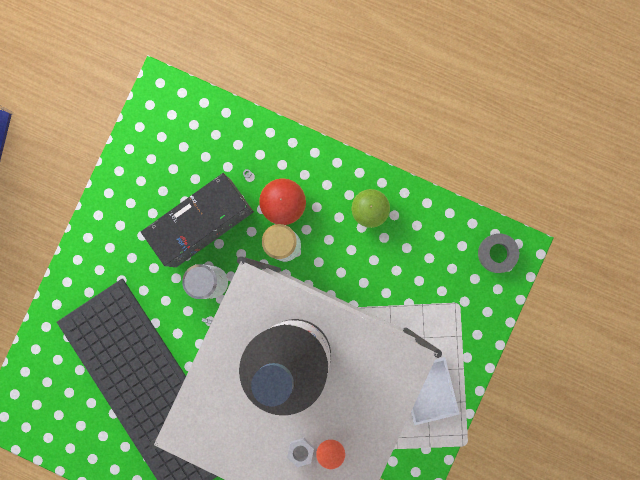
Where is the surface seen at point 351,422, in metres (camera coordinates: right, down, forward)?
(0.033, 0.194, 0.943)

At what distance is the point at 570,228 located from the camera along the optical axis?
2201 mm

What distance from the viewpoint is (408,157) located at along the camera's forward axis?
222.2 cm

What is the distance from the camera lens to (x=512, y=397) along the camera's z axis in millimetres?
2183

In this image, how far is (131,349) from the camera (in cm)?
145.8

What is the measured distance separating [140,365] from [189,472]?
0.19 metres

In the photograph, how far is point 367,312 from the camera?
146.1 cm

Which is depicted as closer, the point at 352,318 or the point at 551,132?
the point at 352,318

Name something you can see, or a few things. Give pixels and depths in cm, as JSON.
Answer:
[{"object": "keyboard", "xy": [131, 372], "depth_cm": 145.6}, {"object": "can", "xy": [204, 281], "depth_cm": 134.3}]

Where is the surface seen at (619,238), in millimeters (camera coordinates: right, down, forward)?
(741, -4, 2196)

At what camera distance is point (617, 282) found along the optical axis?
2.19m

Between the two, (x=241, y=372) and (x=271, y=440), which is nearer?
(x=241, y=372)

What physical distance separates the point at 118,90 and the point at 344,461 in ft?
5.07

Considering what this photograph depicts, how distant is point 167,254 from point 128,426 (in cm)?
30.2

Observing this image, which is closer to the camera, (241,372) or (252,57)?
(241,372)

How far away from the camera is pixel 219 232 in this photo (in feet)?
4.72

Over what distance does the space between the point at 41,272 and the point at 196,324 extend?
2.986 ft

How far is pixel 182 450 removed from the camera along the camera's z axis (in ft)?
3.11
